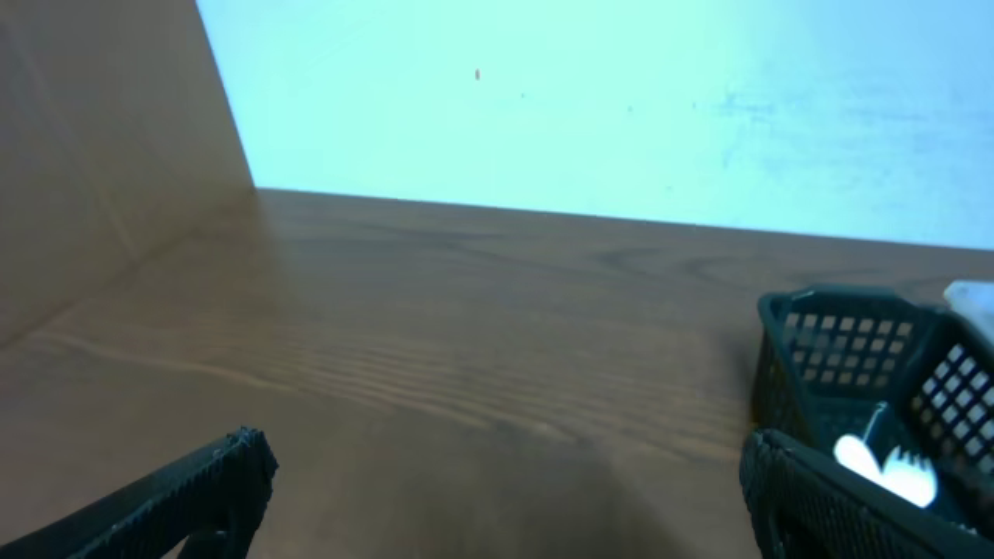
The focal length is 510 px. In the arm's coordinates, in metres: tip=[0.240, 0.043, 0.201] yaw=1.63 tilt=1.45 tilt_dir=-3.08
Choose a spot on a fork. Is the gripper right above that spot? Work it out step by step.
Fork: pixel (909, 480)
Spot straight below the gripper: below the picture
Offset right in the picture ≈ 0.249 m
Offset up in the picture ≈ 0.128 m
Picture right, in the arm's axes = (cos(yaw), sin(yaw)) = (cos(1.63), sin(1.63)) = (-0.059, 0.998)
Picture up, in the arm's axes = (-sin(yaw), cos(yaw)) = (-0.998, -0.059)
Move = offset right × picture right + offset up × picture up = 0.249 × (-0.059, 0.998) + 0.128 × (-0.998, -0.059) = (-0.142, 0.241) m
Goal = tip + move = (0.240, 0.043) + (-0.142, 0.241) = (0.098, 0.284) m
Length of the move = √((-0.142)² + 0.241²) = 0.280 m
Lined up (within 0.02 m)? 0.280 ≥ 0.02, so no
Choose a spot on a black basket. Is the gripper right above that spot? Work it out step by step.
Black basket: pixel (864, 348)
Spot straight below the gripper: below the picture
Offset right in the picture ≈ 0.255 m
Offset up in the picture ≈ 0.207 m
Picture right, in the arm's axes = (cos(yaw), sin(yaw)) = (cos(1.63), sin(1.63)) = (-0.059, 0.998)
Picture up, in the arm's axes = (-sin(yaw), cos(yaw)) = (-0.998, -0.059)
Move = offset right × picture right + offset up × picture up = 0.255 × (-0.059, 0.998) + 0.207 × (-0.998, -0.059) = (-0.222, 0.242) m
Goal = tip + move = (0.240, 0.043) + (-0.222, 0.242) = (0.018, 0.285) m
Length of the move = √((-0.222)² + 0.242²) = 0.328 m
Lined up (within 0.02 m)? 0.328 ≥ 0.02, so no
